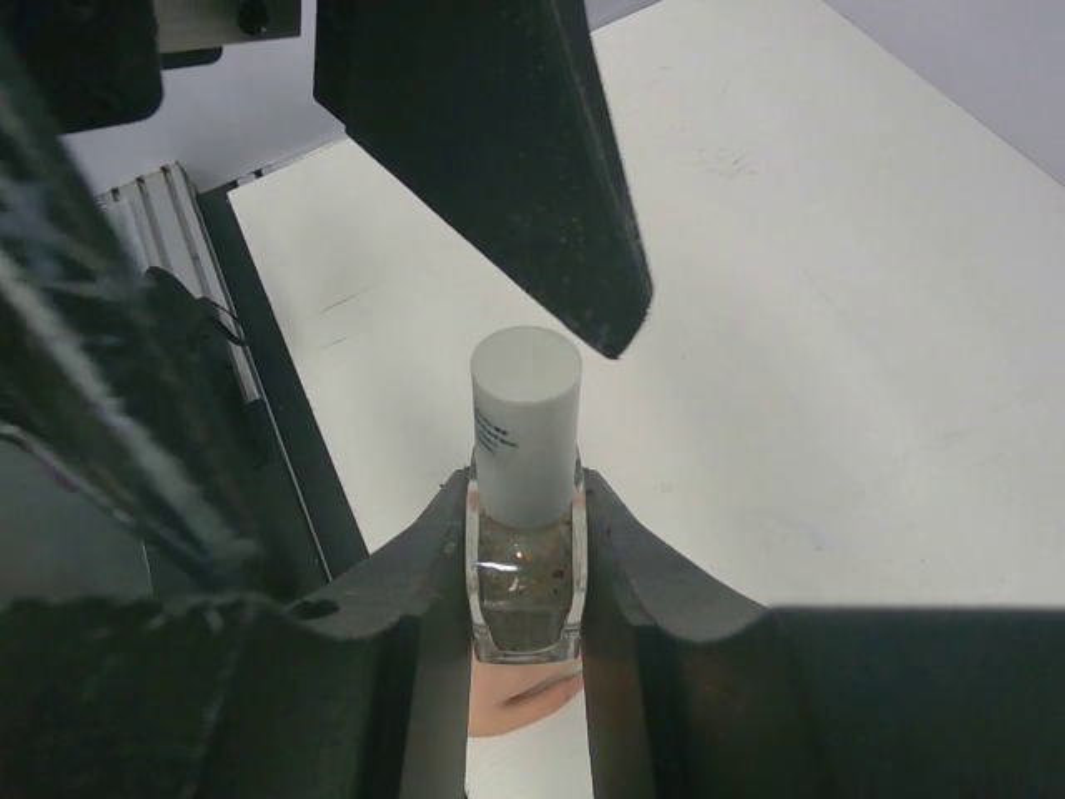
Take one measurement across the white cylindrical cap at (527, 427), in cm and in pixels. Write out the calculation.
Physical span ≈ 1.5 cm
Edges: (475, 427), (576, 427)
Span in the image = 576 − 475 = 101 px
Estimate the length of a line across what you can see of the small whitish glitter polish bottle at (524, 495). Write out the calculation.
Physical span ≈ 2.1 cm
Edges: (468, 495), (583, 495)
Span in the image = 583 − 468 = 115 px
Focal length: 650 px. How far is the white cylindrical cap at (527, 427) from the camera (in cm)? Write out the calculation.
Depth = focal length × physical span / span in the image = 650 × 1.5 / 101 = 9.7 cm
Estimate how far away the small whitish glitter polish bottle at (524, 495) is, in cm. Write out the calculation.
Depth = focal length × physical span / span in the image = 650 × 2.1 / 115 = 11.9 cm
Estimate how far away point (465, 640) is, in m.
0.110
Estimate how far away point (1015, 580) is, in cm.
45.2
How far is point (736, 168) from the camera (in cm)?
64.3
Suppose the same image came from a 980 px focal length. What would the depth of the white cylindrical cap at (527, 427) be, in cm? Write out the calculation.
Depth = focal length × physical span / span in the image = 980 × 1.5 / 101 = 14.6 cm
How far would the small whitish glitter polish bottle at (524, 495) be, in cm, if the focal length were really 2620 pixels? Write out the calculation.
Depth = focal length × physical span / span in the image = 2620 × 2.1 / 115 = 47.8 cm
